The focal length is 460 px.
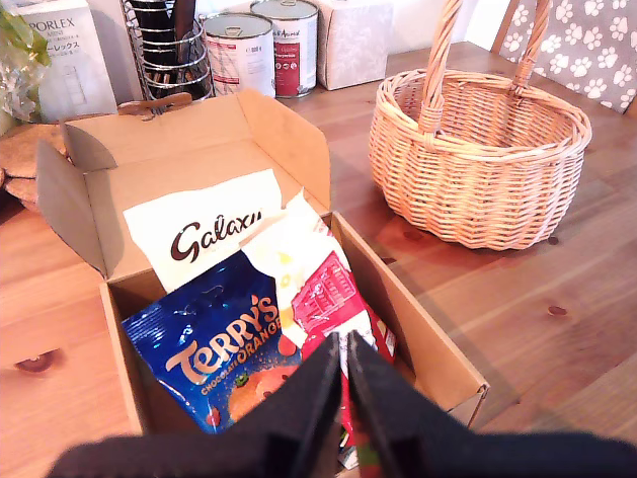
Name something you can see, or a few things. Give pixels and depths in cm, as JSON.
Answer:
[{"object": "red bag", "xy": [325, 297], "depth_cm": 29.7}, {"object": "cardboard box", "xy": [422, 346], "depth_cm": 32.0}, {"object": "white Galaxy bag", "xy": [204, 235], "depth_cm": 33.7}]

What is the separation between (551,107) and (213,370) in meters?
0.414

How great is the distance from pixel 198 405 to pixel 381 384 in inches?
8.62

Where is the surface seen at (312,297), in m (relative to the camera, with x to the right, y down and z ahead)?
(-0.004, 0.038, 0.297)

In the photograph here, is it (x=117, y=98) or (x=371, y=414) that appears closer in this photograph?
(x=371, y=414)

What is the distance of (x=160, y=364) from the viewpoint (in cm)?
28.7

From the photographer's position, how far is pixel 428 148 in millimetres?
406

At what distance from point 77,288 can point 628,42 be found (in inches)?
32.17

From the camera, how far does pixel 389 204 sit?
1.610ft

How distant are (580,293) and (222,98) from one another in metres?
0.436

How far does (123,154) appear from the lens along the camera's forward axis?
0.516 m

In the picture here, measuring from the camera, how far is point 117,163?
513mm

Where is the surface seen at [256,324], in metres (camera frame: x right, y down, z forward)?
(-0.043, 0.059, 0.317)

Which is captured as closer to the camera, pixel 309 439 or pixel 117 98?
pixel 309 439

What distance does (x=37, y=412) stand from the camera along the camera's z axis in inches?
12.97

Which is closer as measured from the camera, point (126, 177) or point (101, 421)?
point (101, 421)

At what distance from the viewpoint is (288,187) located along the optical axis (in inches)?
19.01

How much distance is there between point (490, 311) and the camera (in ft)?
1.358
